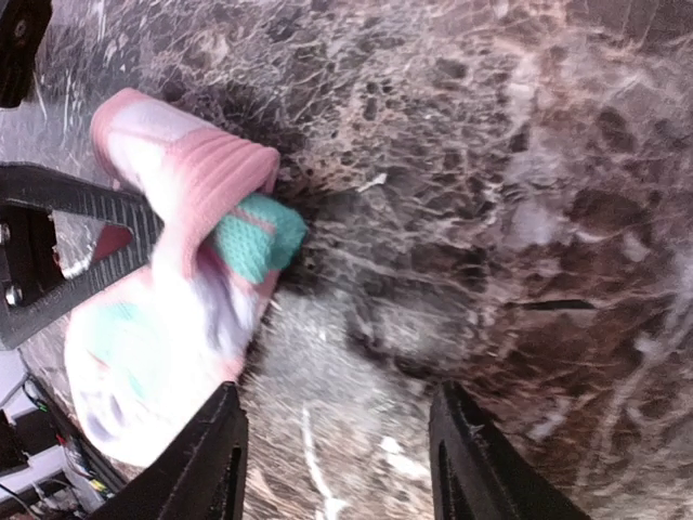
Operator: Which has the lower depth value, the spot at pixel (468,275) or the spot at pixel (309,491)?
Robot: the spot at pixel (468,275)
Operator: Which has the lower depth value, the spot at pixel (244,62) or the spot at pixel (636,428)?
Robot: the spot at pixel (636,428)
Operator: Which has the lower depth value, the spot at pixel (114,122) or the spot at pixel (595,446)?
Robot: the spot at pixel (595,446)
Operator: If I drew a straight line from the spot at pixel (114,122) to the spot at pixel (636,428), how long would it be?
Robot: 7.1 in
